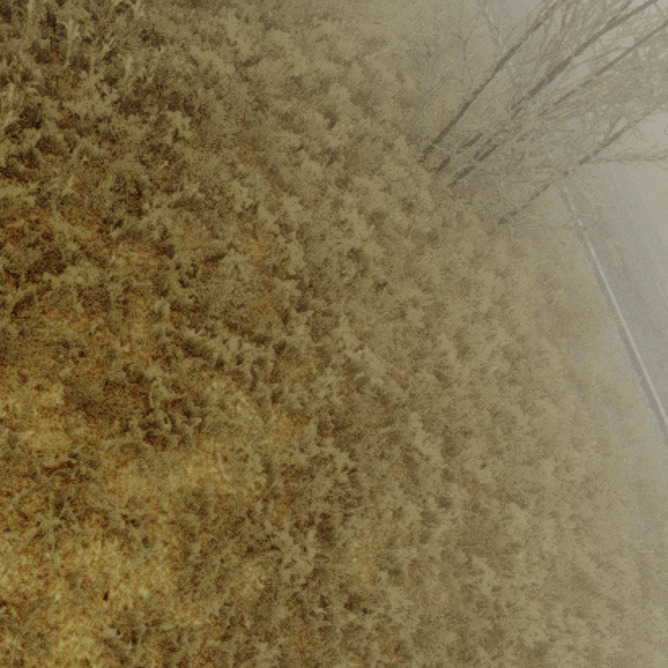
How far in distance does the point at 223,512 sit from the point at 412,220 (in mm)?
6122

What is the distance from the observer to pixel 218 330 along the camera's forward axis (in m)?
6.20

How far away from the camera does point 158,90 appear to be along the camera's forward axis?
7522mm

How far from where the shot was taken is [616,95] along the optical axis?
28.0 feet

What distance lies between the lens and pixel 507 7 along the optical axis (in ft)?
64.5

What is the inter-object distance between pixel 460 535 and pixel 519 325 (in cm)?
468

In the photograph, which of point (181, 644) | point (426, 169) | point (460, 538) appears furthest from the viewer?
point (426, 169)

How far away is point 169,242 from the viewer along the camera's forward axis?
631 centimetres

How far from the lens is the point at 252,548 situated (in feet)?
18.3

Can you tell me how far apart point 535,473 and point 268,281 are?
5121mm

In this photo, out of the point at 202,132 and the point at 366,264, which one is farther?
the point at 366,264

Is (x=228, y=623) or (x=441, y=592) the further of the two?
(x=441, y=592)

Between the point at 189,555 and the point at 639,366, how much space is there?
1221 cm

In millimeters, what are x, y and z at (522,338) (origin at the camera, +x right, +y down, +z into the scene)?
(3854, 73, 10453)

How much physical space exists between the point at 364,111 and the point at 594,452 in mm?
7995

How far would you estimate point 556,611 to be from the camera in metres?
7.62

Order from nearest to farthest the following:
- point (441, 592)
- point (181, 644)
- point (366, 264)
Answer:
point (181, 644) < point (441, 592) < point (366, 264)

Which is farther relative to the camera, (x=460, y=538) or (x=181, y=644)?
(x=460, y=538)

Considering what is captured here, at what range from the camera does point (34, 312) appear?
5269 millimetres

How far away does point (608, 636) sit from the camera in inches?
309

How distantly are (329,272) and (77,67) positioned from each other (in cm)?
423

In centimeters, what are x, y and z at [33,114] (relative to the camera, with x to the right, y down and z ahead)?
(-343, -253, 599)

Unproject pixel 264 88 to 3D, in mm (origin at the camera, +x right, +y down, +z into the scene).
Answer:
(-1161, -4146, 8608)
